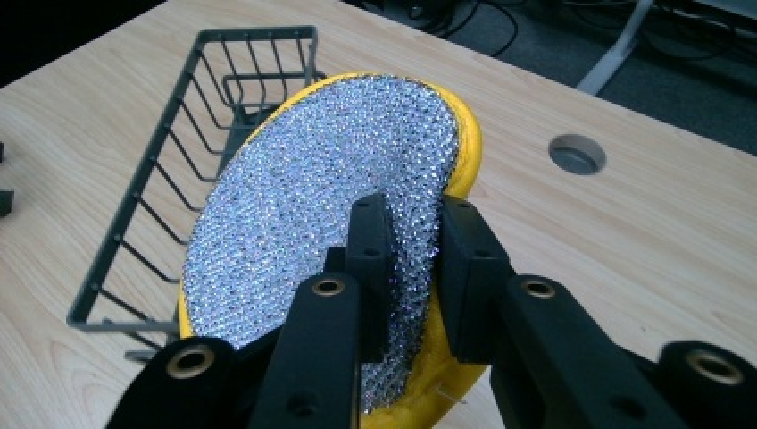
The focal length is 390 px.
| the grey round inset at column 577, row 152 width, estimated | 5.1 centimeters |
